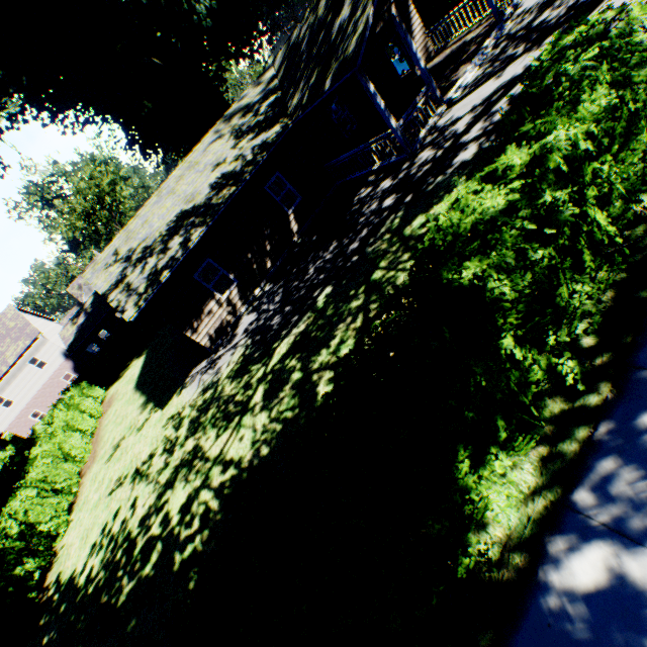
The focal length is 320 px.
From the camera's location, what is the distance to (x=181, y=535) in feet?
26.3

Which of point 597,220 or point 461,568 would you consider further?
point 597,220

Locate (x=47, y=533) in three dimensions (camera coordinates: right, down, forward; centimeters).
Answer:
(-1138, 863, 1331)

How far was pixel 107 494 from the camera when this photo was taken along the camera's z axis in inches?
514

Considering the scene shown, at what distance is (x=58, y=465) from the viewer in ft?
53.4

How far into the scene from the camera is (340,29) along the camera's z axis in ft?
36.5

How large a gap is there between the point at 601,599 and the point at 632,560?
46 cm

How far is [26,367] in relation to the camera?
35.2m

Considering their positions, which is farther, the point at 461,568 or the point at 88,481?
the point at 88,481

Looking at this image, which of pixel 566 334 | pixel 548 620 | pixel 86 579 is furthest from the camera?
pixel 86 579

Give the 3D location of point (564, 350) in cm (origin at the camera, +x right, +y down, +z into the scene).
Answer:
(277, 31, 372)

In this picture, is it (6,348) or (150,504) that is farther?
(6,348)

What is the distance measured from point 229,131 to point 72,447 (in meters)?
19.3

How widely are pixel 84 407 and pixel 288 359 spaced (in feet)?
68.3

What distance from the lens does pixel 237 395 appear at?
10.4 metres

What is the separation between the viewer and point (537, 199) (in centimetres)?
349

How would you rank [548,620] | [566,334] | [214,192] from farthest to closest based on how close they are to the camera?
1. [214,192]
2. [566,334]
3. [548,620]

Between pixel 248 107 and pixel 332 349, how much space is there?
14.9 meters

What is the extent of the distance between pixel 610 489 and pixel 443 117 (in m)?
13.0

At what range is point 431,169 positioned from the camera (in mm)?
10375

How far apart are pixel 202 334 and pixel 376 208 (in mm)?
8707

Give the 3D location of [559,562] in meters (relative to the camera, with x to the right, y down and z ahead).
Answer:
(2.36, 2.39, 3.24)

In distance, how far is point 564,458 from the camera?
3.69 m
